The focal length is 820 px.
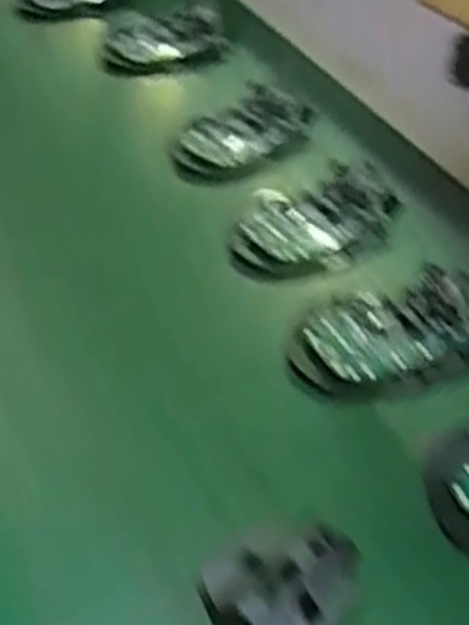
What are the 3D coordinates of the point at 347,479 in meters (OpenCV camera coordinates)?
(0.057, 0.084, 0.406)

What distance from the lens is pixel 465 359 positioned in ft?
1.407

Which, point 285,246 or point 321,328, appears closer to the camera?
point 321,328

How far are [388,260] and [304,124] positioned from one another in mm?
143

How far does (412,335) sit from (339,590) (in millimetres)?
166

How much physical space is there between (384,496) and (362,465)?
0.019 metres

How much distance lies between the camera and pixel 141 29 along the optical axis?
65.0cm

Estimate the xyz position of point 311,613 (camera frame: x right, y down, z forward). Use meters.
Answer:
(0.030, 0.116, 0.308)

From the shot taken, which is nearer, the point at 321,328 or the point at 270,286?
the point at 321,328

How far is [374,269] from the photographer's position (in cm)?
48.6

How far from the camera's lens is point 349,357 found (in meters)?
0.423

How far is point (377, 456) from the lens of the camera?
0.401m

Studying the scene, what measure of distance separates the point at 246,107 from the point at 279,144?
3.7cm

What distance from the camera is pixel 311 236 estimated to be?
0.487m

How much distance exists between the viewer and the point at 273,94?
590 mm

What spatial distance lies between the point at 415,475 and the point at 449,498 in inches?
1.24

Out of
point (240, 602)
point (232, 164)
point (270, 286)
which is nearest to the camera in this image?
point (240, 602)

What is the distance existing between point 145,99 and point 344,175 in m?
0.198

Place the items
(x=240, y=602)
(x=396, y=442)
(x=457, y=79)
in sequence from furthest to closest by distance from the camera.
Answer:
(x=457, y=79)
(x=396, y=442)
(x=240, y=602)

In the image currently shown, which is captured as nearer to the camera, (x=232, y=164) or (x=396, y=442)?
(x=396, y=442)

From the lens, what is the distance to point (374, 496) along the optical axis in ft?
1.319

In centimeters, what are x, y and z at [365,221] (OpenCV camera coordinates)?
(7.9, -5.4, 50.5)

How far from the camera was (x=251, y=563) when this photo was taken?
1.042ft
